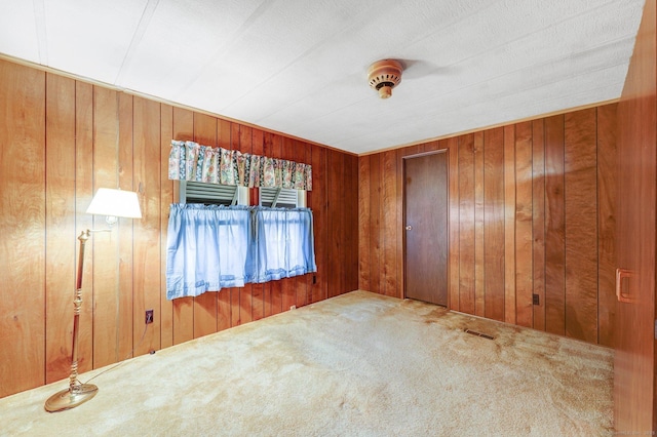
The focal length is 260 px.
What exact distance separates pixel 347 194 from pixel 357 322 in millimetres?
2028

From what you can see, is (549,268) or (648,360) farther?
(549,268)

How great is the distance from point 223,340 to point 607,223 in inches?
151

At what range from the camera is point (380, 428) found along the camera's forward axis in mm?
1480

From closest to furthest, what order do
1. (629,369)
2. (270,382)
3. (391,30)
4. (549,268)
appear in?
(629,369) → (391,30) → (270,382) → (549,268)

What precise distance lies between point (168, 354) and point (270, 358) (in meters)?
0.92

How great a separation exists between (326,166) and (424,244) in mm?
1841

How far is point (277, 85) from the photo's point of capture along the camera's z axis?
2.11 metres

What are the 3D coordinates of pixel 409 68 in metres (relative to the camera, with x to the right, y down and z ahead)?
(0.58, -1.09, 1.87)

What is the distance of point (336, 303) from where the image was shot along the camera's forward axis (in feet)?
12.2

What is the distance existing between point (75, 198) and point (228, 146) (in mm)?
1364

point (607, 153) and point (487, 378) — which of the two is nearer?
point (487, 378)

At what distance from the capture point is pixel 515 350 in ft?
7.68

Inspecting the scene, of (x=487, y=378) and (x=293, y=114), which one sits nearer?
(x=487, y=378)

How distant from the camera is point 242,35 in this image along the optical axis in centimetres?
153

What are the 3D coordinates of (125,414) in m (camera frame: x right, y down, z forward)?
(-1.23, 1.20, 1.57)

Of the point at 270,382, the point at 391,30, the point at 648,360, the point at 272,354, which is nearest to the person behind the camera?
the point at 648,360

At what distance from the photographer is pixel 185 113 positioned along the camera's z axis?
2533 millimetres

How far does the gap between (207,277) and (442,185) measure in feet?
10.3

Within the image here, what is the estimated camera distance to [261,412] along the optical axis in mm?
1599

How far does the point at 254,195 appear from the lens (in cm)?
307

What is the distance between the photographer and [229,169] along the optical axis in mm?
2783

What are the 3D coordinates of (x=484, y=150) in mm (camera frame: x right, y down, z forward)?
(1893, -831, 3139)
